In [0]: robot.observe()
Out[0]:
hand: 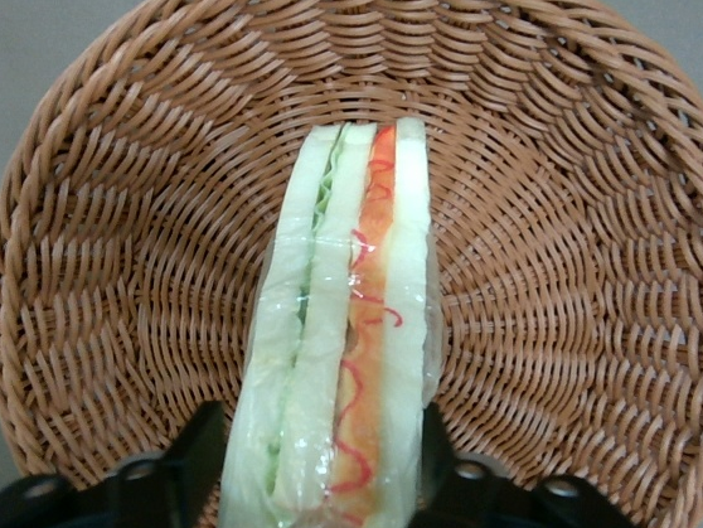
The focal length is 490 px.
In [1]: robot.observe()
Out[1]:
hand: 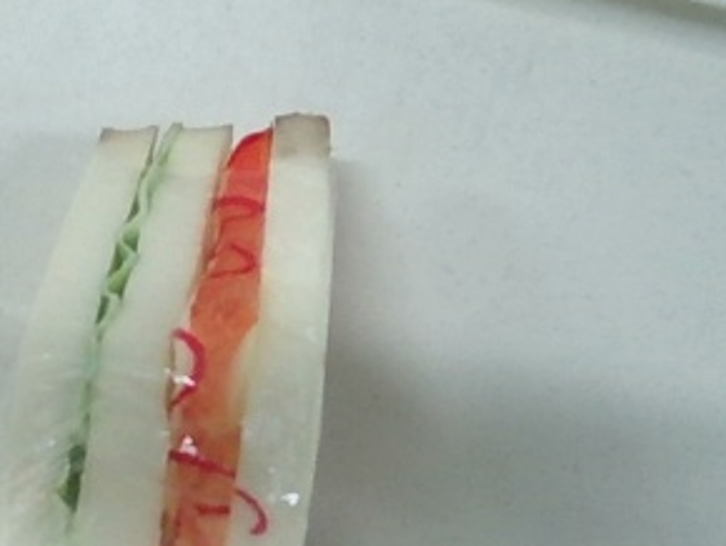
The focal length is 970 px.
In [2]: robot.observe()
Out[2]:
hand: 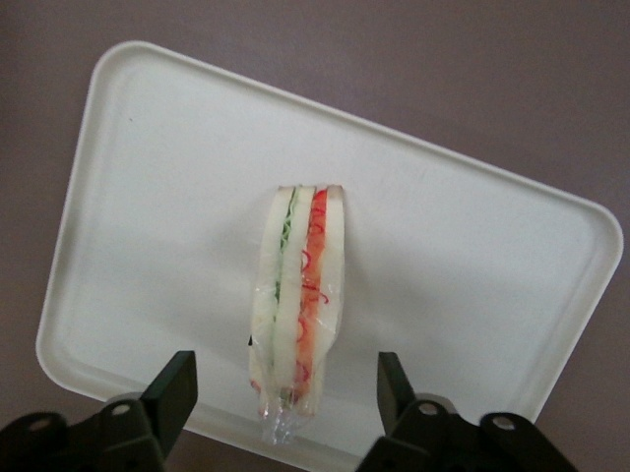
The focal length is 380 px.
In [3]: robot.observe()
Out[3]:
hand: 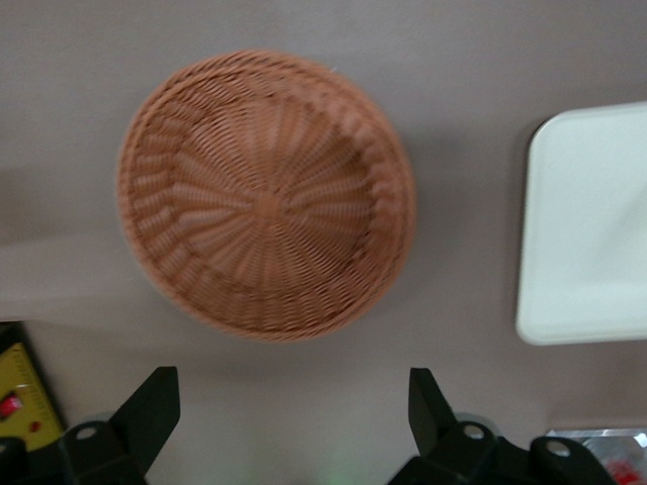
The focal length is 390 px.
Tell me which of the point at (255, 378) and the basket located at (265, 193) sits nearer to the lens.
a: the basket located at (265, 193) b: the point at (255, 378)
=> a
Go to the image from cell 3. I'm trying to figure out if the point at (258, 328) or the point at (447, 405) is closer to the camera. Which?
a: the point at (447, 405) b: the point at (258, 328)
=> a
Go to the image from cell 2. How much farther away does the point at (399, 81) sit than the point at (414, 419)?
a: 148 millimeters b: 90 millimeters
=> a
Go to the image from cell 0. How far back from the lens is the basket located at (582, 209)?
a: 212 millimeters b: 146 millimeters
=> a
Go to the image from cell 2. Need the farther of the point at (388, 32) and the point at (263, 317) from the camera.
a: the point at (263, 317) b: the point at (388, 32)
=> b
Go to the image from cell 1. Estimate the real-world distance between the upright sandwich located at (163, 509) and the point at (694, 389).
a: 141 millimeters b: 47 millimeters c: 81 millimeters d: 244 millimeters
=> a
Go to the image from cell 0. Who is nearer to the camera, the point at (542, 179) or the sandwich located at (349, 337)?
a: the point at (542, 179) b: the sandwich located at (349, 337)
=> b
